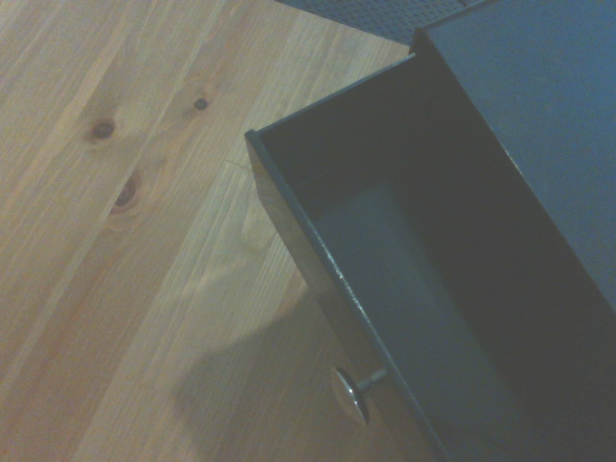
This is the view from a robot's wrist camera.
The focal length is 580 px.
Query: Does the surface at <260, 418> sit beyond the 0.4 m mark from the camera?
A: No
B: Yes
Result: A
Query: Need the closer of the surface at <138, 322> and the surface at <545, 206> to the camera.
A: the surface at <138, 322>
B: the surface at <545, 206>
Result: B
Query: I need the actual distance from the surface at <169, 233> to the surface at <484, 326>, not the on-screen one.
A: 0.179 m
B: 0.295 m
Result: A
